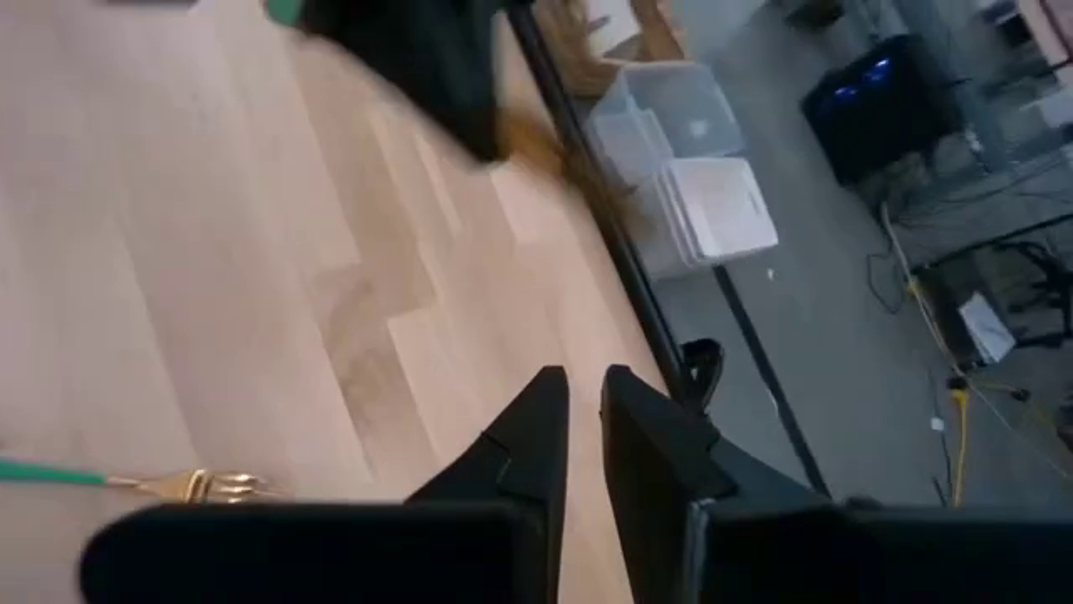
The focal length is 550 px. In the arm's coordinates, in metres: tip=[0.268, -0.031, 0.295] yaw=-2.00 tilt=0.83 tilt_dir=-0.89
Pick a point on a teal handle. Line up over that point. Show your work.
Teal handle: at (39, 475)
Spot straight below the gripper: (350, 473)
Error right in the picture: about -0.162 m
Error up in the picture: about -0.007 m
Picture right, in the arm's axes = (cos(yaw), sin(yaw)) = (cos(-2.00), sin(-2.00)) = (-0.416, -0.909)
Picture up, in the arm's axes = (-sin(yaw), cos(yaw)) = (0.909, -0.416)
Move = error right * picture right + error up * picture up = -0.162 * (-0.416, -0.909) + (-0.007) * (0.909, -0.416) = (0.061, 0.150) m
Target = tip + move = (0.268, -0.031) + (0.061, 0.150) = (0.329, 0.119) m
Length of the move = sqrt(0.061^2 + 0.150^2) = 0.162 m
Already lined up (within 0.02 m)? 0.162 >= 0.02, so no
